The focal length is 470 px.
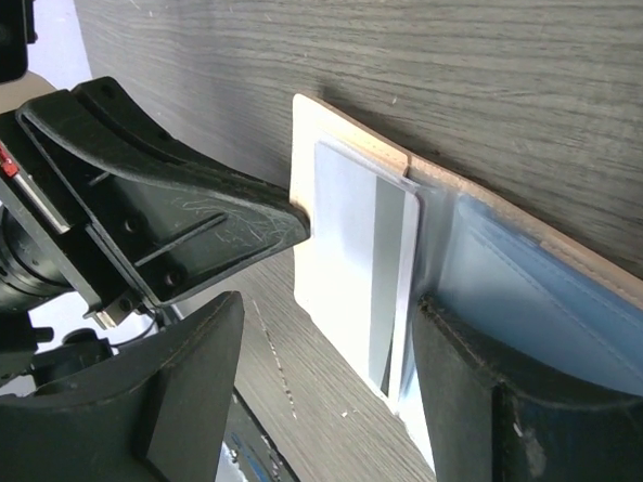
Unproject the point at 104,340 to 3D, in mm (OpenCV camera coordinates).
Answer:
(-218, 101, 475)

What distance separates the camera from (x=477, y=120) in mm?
115

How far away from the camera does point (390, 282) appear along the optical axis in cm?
15.7

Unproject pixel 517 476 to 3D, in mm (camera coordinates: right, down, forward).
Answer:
(28, 34, 65)

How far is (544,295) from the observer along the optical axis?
4.40 inches

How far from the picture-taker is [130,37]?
14.63 inches

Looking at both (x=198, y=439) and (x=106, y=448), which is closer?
(x=106, y=448)

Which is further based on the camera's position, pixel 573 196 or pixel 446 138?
pixel 446 138

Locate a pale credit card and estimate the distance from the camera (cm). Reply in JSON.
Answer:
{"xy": [357, 242], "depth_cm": 16.7}

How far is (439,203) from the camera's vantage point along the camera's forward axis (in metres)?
0.13

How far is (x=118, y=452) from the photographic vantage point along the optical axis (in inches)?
2.55

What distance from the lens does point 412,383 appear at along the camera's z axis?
0.545 ft

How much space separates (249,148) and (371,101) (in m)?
0.10

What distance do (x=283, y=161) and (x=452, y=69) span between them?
0.345ft

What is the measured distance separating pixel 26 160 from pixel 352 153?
128 millimetres

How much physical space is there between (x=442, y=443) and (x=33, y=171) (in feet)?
0.58

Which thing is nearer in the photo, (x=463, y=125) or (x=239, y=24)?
(x=463, y=125)

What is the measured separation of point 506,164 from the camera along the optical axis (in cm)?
11.2
